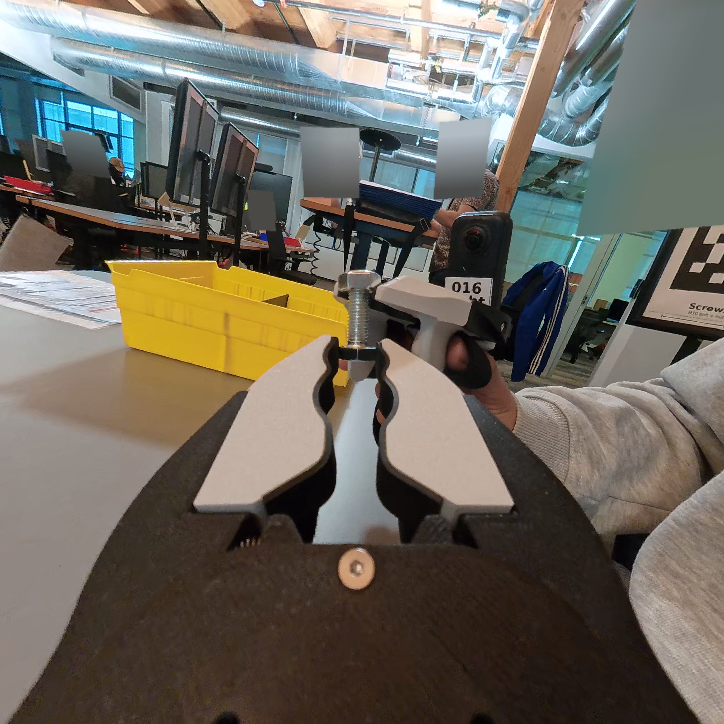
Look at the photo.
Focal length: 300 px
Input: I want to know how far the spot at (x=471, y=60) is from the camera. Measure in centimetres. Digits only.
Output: 344.6
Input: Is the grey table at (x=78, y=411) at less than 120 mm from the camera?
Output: No.
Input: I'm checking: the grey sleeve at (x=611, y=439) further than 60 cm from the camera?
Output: No.
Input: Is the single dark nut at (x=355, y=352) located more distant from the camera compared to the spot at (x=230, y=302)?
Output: No.
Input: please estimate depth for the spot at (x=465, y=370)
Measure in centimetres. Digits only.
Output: 17.3
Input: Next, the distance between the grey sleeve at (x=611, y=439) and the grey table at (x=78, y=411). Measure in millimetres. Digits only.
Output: 459
